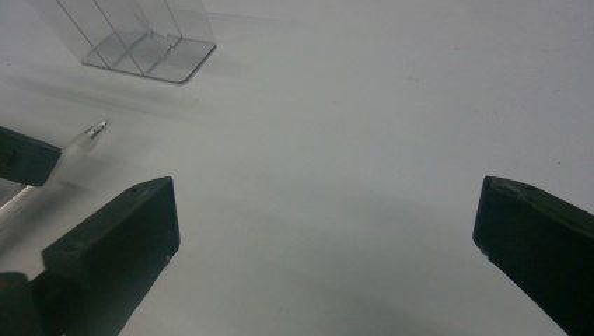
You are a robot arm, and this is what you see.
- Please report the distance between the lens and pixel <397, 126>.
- The image puts pixel <397, 126> at a depth of 19.6 centimetres.
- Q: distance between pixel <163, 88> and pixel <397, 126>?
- The actual distance between pixel <163, 88> and pixel <397, 126> is close to 18.5 centimetres.
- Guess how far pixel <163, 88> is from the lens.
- Pixel <163, 88> has a depth from the camera of 24.7 centimetres.
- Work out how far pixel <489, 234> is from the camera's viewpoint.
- The camera's distance to pixel <489, 234> comes out to 8.3 centimetres.
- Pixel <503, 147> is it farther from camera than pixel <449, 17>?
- no
